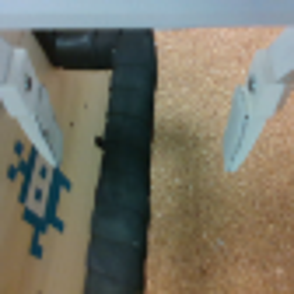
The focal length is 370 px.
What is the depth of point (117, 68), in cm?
22.9
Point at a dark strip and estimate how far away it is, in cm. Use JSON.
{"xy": [124, 166], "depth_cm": 19.4}
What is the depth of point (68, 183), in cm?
27.3
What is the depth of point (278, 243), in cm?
29.3
